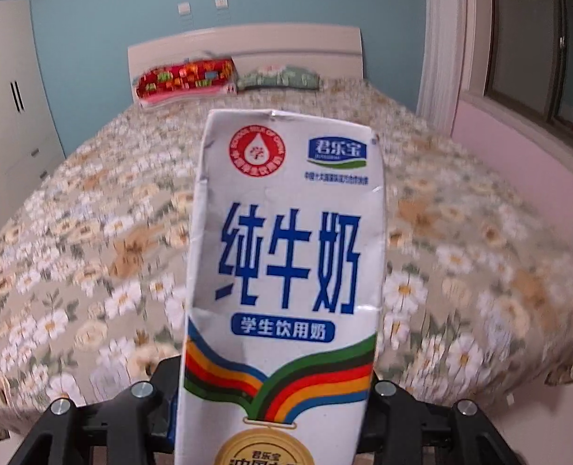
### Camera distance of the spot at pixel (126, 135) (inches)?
48.1 inches

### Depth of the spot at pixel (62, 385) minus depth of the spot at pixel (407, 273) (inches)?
-6.9 inches

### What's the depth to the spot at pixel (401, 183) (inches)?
28.3 inches

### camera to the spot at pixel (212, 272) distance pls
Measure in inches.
2.6 inches

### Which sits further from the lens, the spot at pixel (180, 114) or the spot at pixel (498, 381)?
The spot at pixel (180, 114)

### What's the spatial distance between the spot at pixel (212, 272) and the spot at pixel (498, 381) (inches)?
22.4 inches

